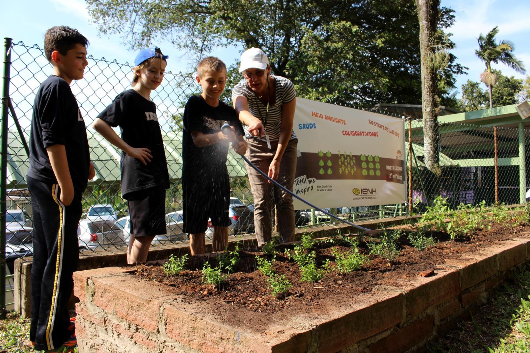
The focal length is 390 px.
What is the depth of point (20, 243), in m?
3.596
